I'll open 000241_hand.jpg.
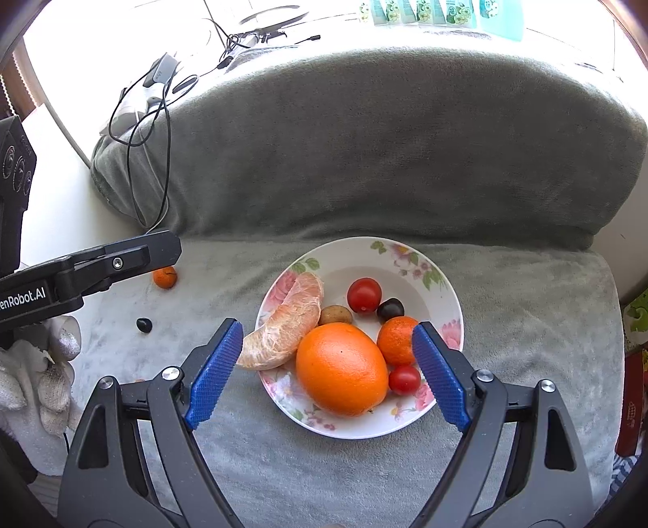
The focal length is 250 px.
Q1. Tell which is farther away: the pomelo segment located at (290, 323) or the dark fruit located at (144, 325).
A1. dark fruit

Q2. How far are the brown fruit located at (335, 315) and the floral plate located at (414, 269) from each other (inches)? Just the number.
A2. 3.2

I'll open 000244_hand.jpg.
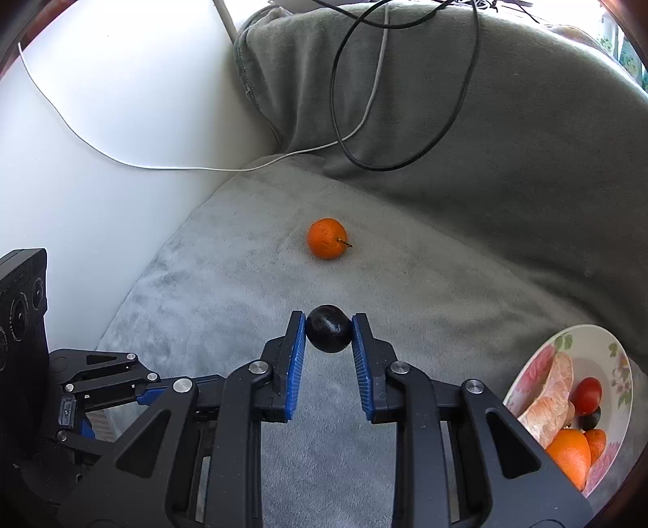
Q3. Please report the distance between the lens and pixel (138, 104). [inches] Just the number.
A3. 7.6

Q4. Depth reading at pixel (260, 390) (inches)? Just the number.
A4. 2.8

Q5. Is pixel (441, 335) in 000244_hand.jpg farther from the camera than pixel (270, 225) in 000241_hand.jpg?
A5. No.

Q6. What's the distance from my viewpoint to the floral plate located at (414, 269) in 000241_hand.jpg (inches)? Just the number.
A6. 8.4

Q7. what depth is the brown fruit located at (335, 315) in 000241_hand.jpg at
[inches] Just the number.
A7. 8.1

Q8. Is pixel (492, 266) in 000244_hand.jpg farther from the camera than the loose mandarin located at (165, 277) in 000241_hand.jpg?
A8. No.

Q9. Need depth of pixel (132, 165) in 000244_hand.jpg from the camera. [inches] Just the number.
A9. 9.0

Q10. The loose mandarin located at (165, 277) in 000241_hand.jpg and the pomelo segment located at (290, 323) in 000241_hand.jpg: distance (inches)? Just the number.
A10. 8.9

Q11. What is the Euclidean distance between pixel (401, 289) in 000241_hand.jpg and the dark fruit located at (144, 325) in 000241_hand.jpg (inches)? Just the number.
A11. 13.2

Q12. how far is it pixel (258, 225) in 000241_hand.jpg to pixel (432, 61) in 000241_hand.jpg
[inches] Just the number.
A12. 11.4

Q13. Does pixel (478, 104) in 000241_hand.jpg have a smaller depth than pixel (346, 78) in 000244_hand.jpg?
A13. Yes.

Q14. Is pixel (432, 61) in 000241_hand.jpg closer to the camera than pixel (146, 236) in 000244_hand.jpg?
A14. Yes.

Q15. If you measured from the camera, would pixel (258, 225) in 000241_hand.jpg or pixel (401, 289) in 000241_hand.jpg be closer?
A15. pixel (401, 289) in 000241_hand.jpg

